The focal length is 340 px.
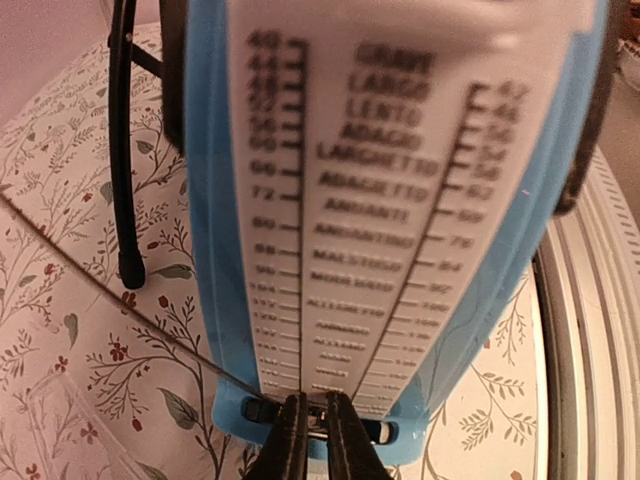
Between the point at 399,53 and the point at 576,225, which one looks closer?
the point at 399,53

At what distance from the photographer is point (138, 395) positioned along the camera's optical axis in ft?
0.56

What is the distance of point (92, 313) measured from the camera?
0.661 feet

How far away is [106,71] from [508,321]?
23.86 inches

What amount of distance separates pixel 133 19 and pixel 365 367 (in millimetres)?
200

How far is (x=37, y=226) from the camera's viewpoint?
0.25 meters

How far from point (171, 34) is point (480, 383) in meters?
0.21

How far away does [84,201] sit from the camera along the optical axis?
0.863ft

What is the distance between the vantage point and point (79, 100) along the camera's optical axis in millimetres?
379

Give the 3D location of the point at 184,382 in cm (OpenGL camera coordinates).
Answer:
(-7.8, -8.7, -17.8)

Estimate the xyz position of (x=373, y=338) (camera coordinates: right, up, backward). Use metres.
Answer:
(0.011, -0.020, -0.062)

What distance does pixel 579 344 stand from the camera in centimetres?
18.2

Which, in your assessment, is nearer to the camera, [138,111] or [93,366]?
[93,366]

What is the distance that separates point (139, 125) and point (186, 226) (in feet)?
0.56

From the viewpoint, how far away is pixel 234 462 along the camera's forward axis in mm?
152

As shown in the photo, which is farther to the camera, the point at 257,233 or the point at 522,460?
the point at 522,460

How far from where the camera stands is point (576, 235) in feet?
0.77
